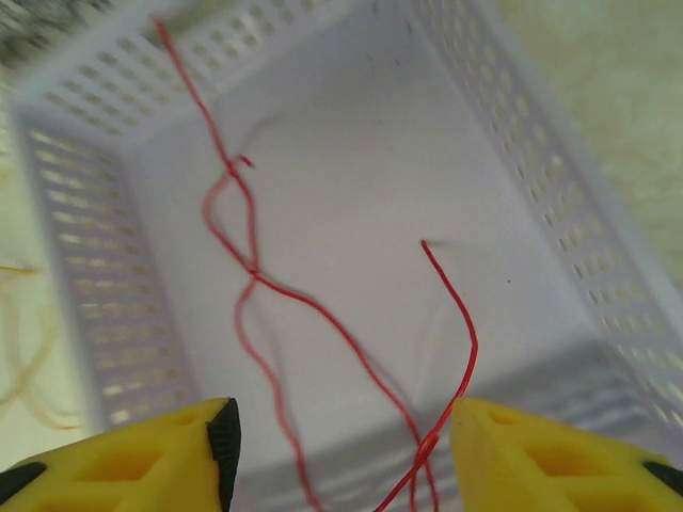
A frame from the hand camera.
Say the depth of pixel (408,92). Measure in cm. A rough figure will do. Say it as you would aloud.
Answer:
twenty-six centimetres
Which has the lower depth value, pixel (111,415) or pixel (367,406)?
Answer:
pixel (111,415)
distance from pixel (136,140) to pixel (408,92) (cm)? A rough figure will do. Say it as you would aloud.
Answer:
twenty centimetres
Let me know the depth of pixel (535,366). Measure in cm. A rough figure will do. Say it as you would aloud.
Answer:
twenty-three centimetres
So how far away from us is pixel (524,181) in this picture (cm)? A rough figure will do. Say it as you would aloud.
Answer:
twenty-two centimetres
Checking: how far is pixel (367,406) from pixel (535,366) (cm)? A rough figure will do. Say it as you would aloud.
Answer:
ten centimetres
Camera-to-pixel (136,140) range (cm)? A rough figure will do. Say it as you would aloud.
Answer:
thirty-one centimetres
